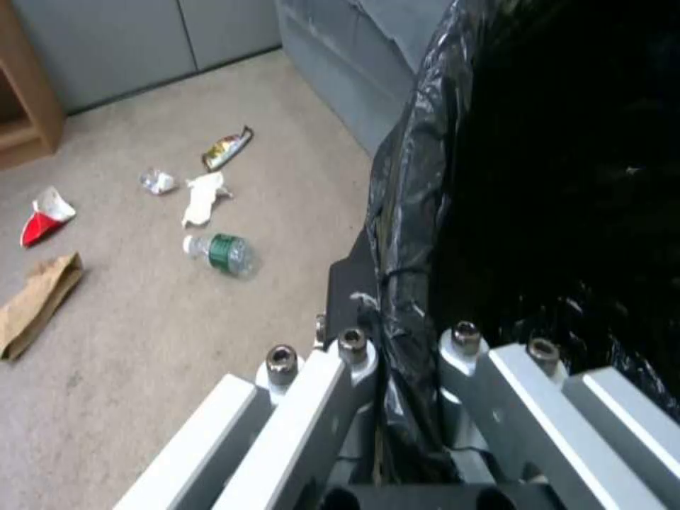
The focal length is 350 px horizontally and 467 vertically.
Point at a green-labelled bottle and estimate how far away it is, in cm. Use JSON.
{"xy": [220, 253], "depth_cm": 70.8}
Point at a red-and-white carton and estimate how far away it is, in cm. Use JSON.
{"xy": [44, 216], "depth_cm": 91.8}
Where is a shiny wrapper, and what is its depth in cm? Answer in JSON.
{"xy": [226, 148], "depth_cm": 106.0}
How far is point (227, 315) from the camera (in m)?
0.671
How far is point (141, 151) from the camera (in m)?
1.166
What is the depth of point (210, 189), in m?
0.908
